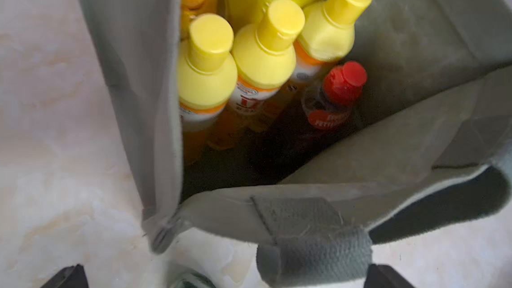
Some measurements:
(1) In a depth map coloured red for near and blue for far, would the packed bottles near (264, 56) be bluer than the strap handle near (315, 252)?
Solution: Yes
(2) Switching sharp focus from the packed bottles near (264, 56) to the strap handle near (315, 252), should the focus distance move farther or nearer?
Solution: Nearer
